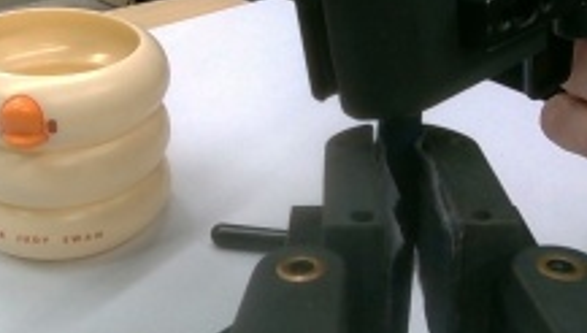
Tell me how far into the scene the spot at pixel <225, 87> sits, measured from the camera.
The spot at pixel <225, 87> sits about 47.2cm away.
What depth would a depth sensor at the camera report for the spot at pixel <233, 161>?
I'd estimate 38.8cm.
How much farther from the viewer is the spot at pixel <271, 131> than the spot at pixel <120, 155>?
The spot at pixel <271, 131> is farther by 14.3cm.
